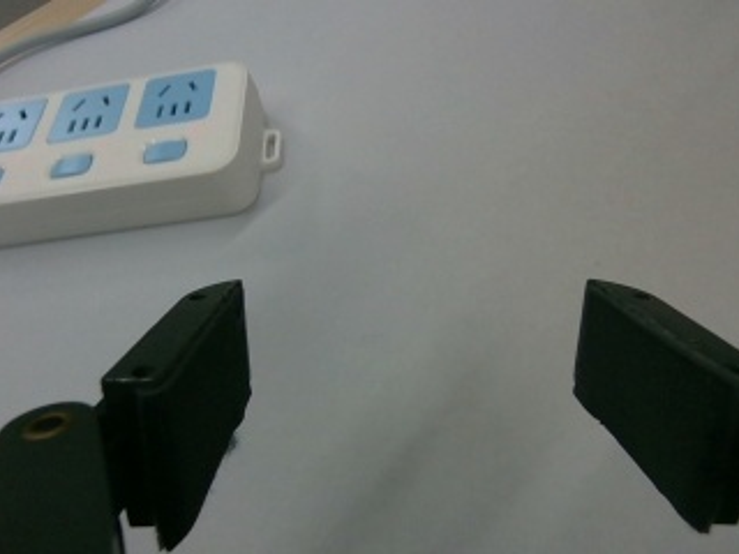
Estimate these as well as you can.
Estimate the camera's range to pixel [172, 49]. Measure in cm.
29.9
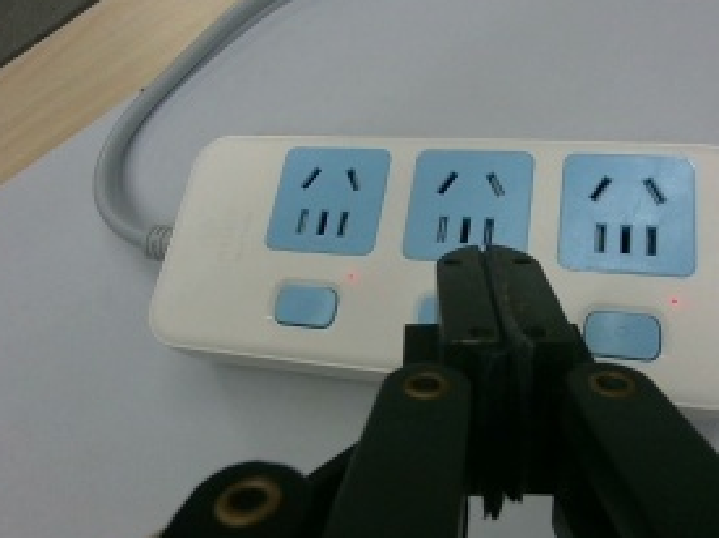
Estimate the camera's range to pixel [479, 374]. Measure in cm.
7.8
